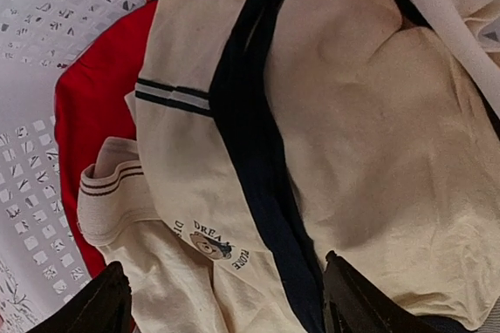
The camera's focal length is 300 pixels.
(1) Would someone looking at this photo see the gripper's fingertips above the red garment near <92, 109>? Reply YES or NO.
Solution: NO
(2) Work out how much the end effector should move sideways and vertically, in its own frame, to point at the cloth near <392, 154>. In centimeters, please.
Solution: right by 5.8; up by 3.9
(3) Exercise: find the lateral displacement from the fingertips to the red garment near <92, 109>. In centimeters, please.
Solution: left by 7.8
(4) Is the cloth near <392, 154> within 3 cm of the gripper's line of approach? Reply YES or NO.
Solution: NO
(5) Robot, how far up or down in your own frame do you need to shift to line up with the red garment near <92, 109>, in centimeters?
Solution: up by 2.5
